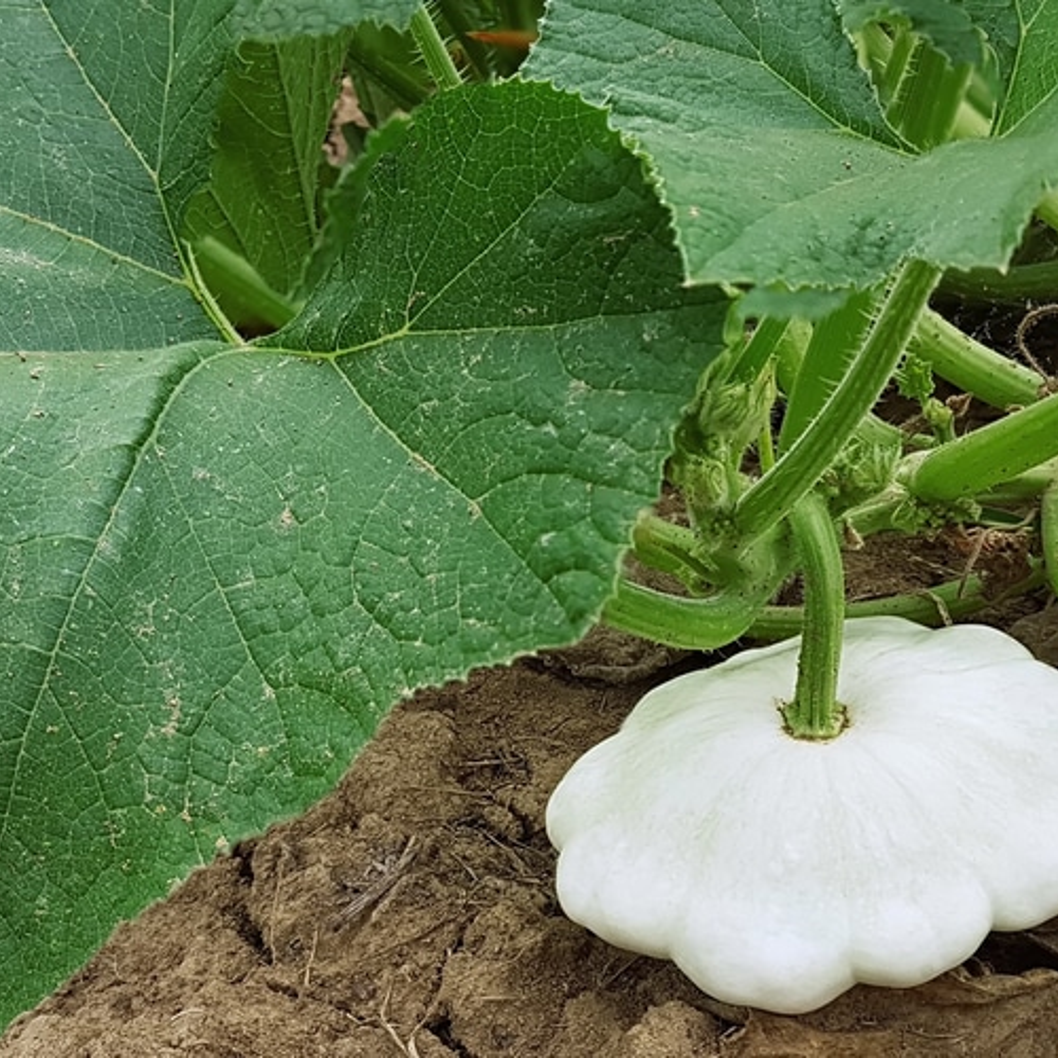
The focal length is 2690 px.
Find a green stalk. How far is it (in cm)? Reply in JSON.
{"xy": [838, 405], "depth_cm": 72.1}
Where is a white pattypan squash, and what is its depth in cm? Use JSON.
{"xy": [841, 817], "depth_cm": 77.1}
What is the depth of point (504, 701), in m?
0.96
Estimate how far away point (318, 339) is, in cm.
75.5
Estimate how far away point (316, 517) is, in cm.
71.5
